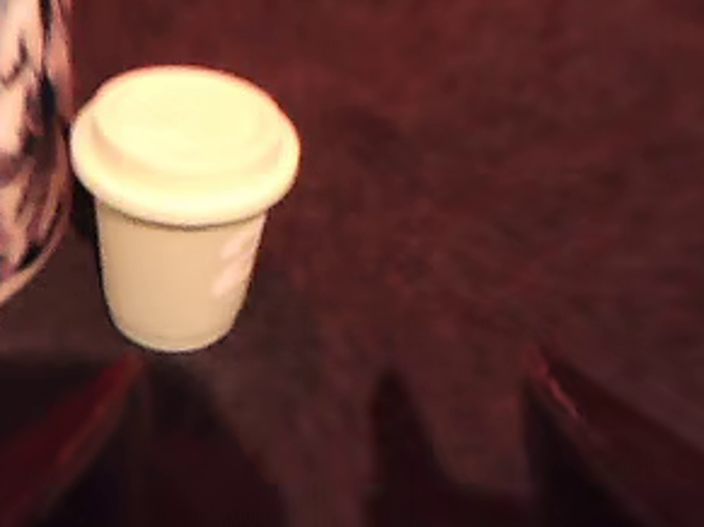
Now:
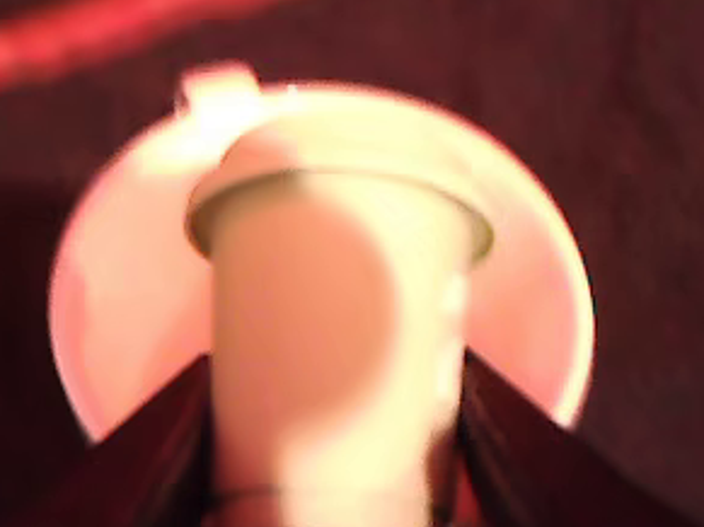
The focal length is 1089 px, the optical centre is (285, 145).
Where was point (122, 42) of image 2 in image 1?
out of view
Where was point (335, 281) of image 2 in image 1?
out of view
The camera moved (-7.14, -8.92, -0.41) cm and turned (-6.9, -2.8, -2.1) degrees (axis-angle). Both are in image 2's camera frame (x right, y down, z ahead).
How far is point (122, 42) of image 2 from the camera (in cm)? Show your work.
Match in image 1: out of view, so can't triangulate
Estimated depth: about 30.3 cm
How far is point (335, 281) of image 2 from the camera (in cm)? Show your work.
Match in image 1: out of view, so can't triangulate
Estimated depth: about 10.4 cm
